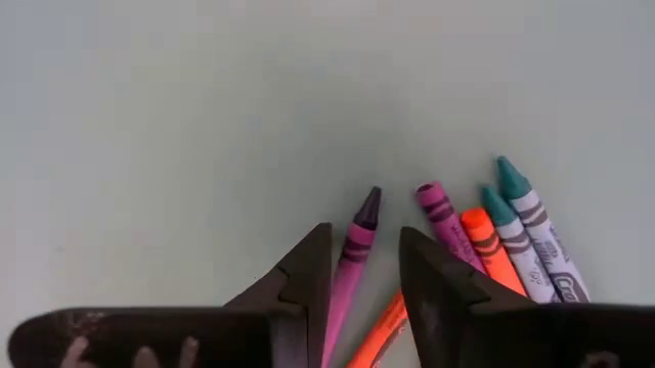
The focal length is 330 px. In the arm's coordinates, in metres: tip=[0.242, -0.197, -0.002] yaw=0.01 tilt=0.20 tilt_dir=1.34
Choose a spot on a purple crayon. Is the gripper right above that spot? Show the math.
Purple crayon: at (353, 267)
Spot straight below the gripper: (365, 241)
Gap right in the image ≈ -0.004 m
Gap up in the image ≈ -0.008 m
Image right, in the arm's axes = (cos(yaw), sin(yaw)) = (cos(0.01), sin(0.01)) = (1.000, 0.010)
Image up, in the arm's axes = (-sin(yaw), cos(yaw)) = (-0.010, 1.000)
Move = gap right * image right + gap up * image up = -0.004 * (1.000, 0.010) + (-0.008) * (-0.010, 1.000) = (-0.004, -0.008) m
Target = tip + move = (0.242, -0.197) + (-0.004, -0.008) = (0.238, -0.205) m
Length of the move = sqrt((-0.004)^2 + (-0.008)^2) = 0.009 m
Lined up (within 0.02 m)? 0.009 < 0.02, so yes
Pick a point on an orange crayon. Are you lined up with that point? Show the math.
Orange crayon: at (381, 329)
Spot straight below the gripper: (365, 241)
Gap right in the image ≈ 0.006 m
Gap up in the image ≈ -0.031 m
Image right, in the arm's axes = (cos(yaw), sin(yaw)) = (cos(0.01), sin(0.01)) = (1.000, 0.010)
Image up, in the arm's axes = (-sin(yaw), cos(yaw)) = (-0.010, 1.000)
Move = gap right * image right + gap up * image up = 0.006 * (1.000, 0.010) + (-0.031) * (-0.010, 1.000) = (0.006, -0.031) m
Target = tip + move = (0.242, -0.197) + (0.006, -0.031) = (0.248, -0.228) m
Length of the move = sqrt(0.006^2 + (-0.031)^2) = 0.032 m
Lined up (within 0.02 m)? 0.032 >= 0.02, so no
